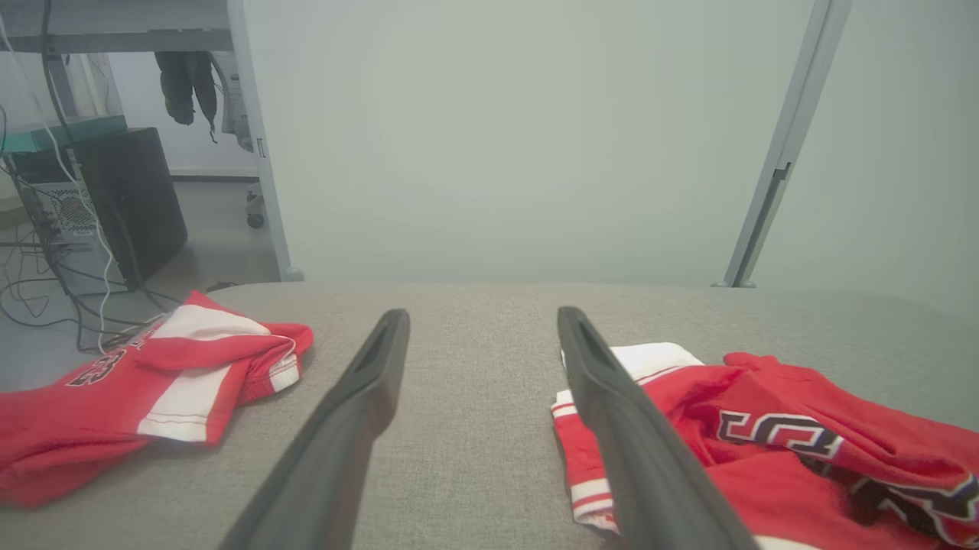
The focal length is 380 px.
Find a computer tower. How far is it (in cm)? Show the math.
Pixel: (117, 161)
Opposite edges: (81, 141), (125, 289)
Span in the image = sqrt((125 - 81)**2 + (289 - 141)**2) = 154 px
Actual span ~ 45.4 cm
Depth = focal length * actual span / span in the image = 380 * 45.4 / 154 = 112.0 cm
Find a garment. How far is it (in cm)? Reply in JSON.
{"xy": [212, 360], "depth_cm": 26.9}
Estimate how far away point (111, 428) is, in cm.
22.1
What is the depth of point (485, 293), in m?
0.466
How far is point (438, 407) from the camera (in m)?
0.286
